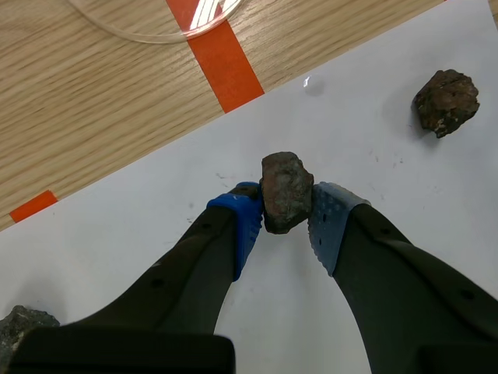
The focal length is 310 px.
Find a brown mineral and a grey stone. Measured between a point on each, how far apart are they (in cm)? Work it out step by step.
Brown mineral: at (287, 191), depth ≈ 12.4 cm
Grey stone: at (19, 328), depth ≈ 12.0 cm
Difference across the image ≈ 12.0 cm
Depth difference = 12.4 − 12.0 = 0.4 cm
Straight-line distance = √(difference across the image² + depth difference²) = √(12.0² + 0.4²) = 12.0 cm
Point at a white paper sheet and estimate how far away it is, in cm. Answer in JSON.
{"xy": [366, 132], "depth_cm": 13.9}
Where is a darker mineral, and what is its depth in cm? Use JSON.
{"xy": [445, 102], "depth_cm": 12.5}
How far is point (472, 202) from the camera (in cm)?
14.7
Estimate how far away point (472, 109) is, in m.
0.12
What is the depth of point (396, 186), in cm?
14.3
